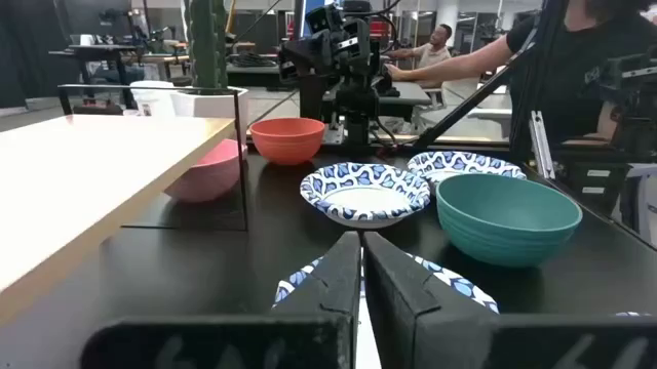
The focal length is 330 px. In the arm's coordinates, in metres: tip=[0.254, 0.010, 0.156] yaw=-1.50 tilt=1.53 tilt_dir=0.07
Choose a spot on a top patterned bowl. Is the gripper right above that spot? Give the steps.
Top patterned bowl: pixel (368, 195)
Spot straight below the gripper: below the picture
Offset right in the picture ≈ 0.049 m
Offset up in the picture ≈ 0.399 m
Picture right, in the arm's axes = (cos(yaw), sin(yaw)) = (cos(-1.50), sin(-1.50)) = (0.071, -0.997)
Picture up, in the arm's axes = (-sin(yaw), cos(yaw)) = (0.997, 0.071)
Move = offset right * picture right + offset up * picture up = 0.049 * (0.071, -0.997) + 0.399 * (0.997, 0.071) = (0.401, -0.021) m
Goal = tip + move = (0.254, 0.010) + (0.401, -0.021) = (0.655, -0.011) m
Distance to move = sqrt(0.401^2 + (-0.021)^2) = 0.402 m
Lined up (within 0.02 m)? 0.402 >= 0.02, so no
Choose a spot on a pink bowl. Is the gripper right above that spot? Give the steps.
Pink bowl: pixel (210, 177)
Spot straight below the gripper: below the picture
Offset right in the picture ≈ -0.187 m
Offset up in the picture ≈ 0.364 m
Picture right, in the arm's axes = (cos(yaw), sin(yaw)) = (cos(-1.50), sin(-1.50)) = (0.071, -0.997)
Picture up, in the arm's axes = (-sin(yaw), cos(yaw)) = (0.997, 0.071)
Move = offset right * picture right + offset up * picture up = -0.187 * (0.071, -0.997) + 0.364 * (0.997, 0.071) = (0.350, 0.212) m
Goal = tip + move = (0.254, 0.010) + (0.350, 0.212) = (0.604, 0.222) m
Distance to move = sqrt(0.350^2 + 0.212^2) = 0.409 m
Lined up (within 0.02 m)? 0.409 >= 0.02, so no
